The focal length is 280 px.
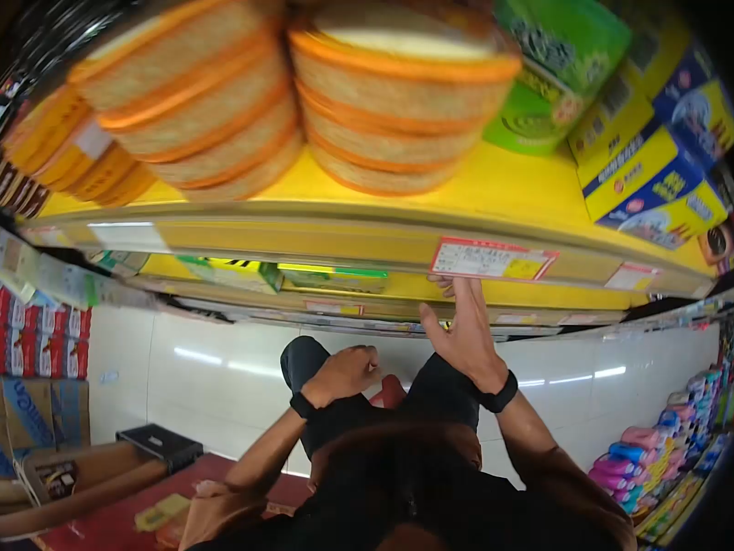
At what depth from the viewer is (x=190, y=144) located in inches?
3.77

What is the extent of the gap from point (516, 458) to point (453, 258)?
352 mm

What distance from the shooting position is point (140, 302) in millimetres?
420

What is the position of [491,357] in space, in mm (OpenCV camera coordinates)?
(158, 102, 321)

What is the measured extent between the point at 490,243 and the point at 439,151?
0.075 metres

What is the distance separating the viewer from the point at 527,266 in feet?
0.604

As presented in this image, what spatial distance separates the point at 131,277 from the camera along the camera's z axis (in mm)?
411

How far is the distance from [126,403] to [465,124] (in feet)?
5.184

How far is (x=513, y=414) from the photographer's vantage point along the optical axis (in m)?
0.301

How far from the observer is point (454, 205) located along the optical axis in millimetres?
164

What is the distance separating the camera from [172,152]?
0.095 m

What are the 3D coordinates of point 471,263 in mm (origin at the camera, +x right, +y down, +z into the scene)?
(72, -8, 185)

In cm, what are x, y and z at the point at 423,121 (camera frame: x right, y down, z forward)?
(2.4, -6.0, 9.7)

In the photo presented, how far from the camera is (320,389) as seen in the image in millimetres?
387

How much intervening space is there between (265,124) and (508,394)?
1.247ft

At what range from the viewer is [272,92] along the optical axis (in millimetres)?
104
